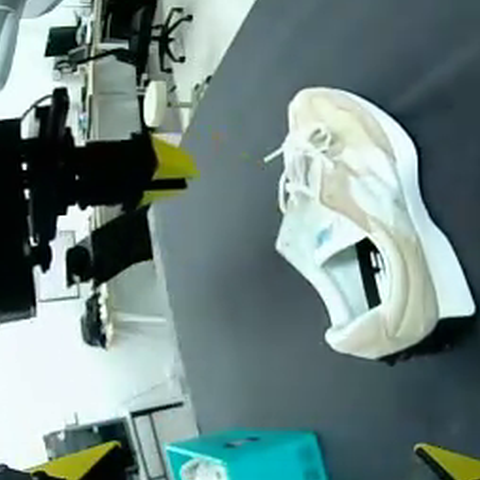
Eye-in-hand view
[INFO] the shoe at (x=358, y=233) width across: 13.2 cm
[INFO] the shoe at (x=358, y=233) camera depth: 29.2 cm
